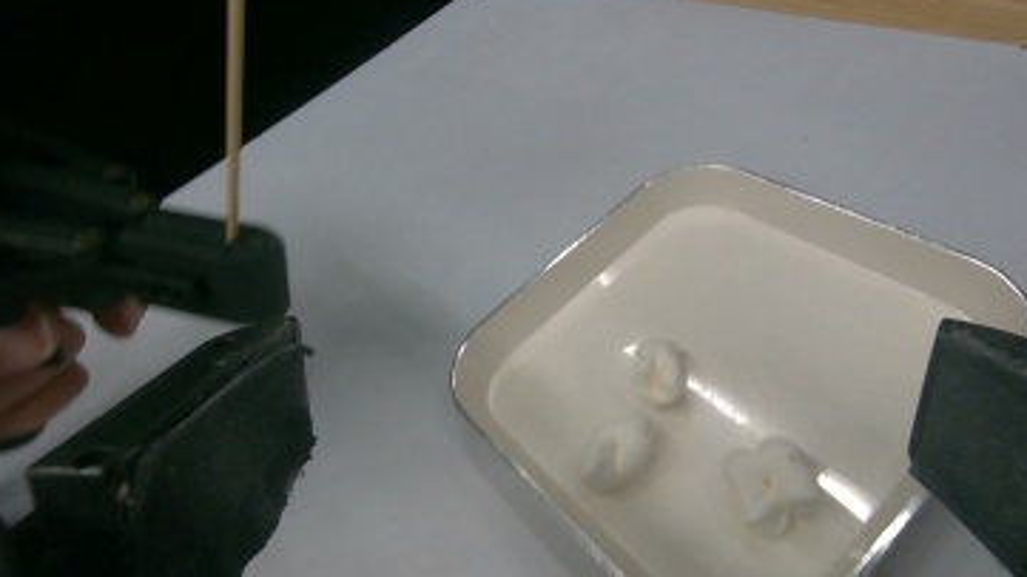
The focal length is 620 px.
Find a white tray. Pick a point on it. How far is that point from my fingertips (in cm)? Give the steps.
Where the fingertips would meet: pixel (593, 354), depth ≈ 11.2 cm
White tray: pixel (800, 297), depth ≈ 22.6 cm
Forward = object depth - fingertip depth = 22.6 - 11.2 = 11.4 cm
Right of the fingertips ≈ 8.5 cm
Down from the fingertips ≈ -1.3 cm
Total distance = √(forward² + right² + down²) = √(11.4² + 8.5² + (-1.3)²) = 14.3 cm
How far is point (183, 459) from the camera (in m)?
0.06
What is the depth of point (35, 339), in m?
0.16
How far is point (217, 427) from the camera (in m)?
0.07
